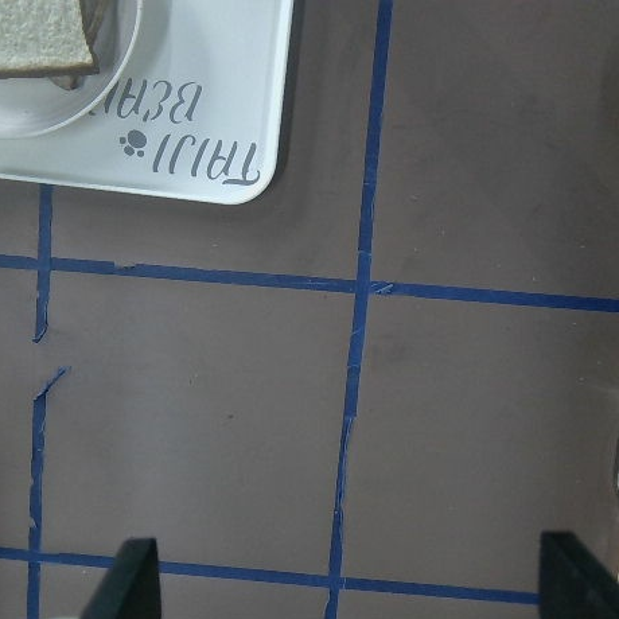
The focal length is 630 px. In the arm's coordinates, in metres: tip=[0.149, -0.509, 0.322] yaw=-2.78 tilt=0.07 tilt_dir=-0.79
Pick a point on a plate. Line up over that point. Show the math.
Plate: at (10, 108)
Spot straight below the gripper: (327, 376)
Gap right in the image: about -0.233 m
Gap up in the image: about 0.208 m
Image right, in the arm's axes = (cos(yaw), sin(yaw)) = (cos(-2.78), sin(-2.78)) = (-0.935, -0.354)
Image up, in the arm's axes = (-sin(yaw), cos(yaw)) = (0.354, -0.935)
Move = gap right * image right + gap up * image up = -0.233 * (-0.935, -0.354) + 0.208 * (0.354, -0.935) = (0.291, -0.112) m
Goal = tip + move = (0.149, -0.509) + (0.291, -0.112) = (0.440, -0.621) m
Length of the move = sqrt(0.291^2 + (-0.112)^2) = 0.312 m
Lined up to begin with (within 0.02 m)? 0.312 >= 0.02, so no
